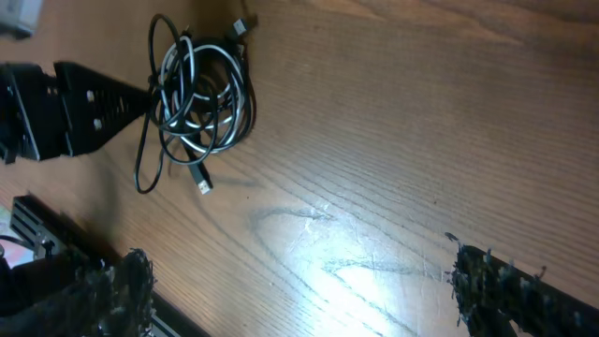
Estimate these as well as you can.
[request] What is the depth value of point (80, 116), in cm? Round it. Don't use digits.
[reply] twenty-two centimetres
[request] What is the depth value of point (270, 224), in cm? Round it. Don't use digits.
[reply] thirty-one centimetres
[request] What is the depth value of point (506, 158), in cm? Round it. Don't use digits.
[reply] twenty-two centimetres
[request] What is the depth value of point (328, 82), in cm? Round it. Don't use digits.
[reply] twenty-eight centimetres
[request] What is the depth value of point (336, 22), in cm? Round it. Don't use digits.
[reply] twenty-seven centimetres
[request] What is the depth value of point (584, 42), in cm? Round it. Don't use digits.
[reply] twenty centimetres
